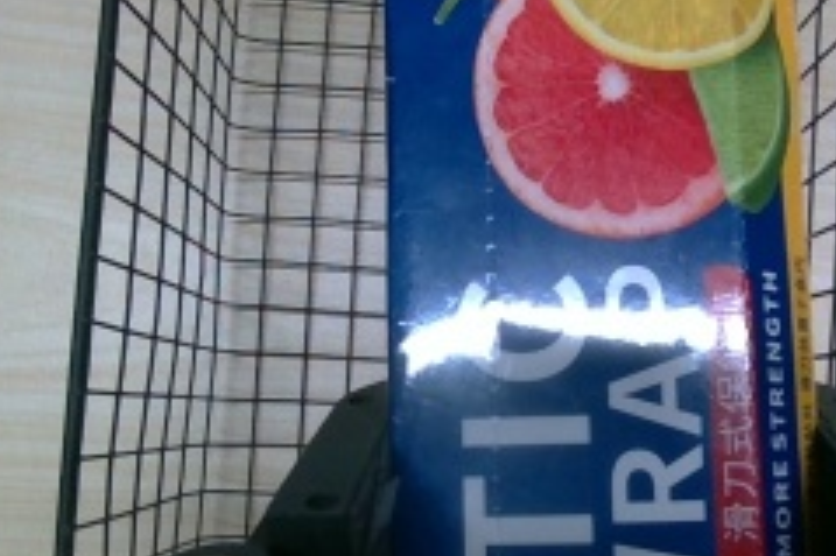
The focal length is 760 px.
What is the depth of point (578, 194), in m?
0.078
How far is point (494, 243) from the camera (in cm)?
7.7
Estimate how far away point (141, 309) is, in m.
0.214
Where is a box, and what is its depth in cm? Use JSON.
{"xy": [599, 302], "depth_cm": 7.7}
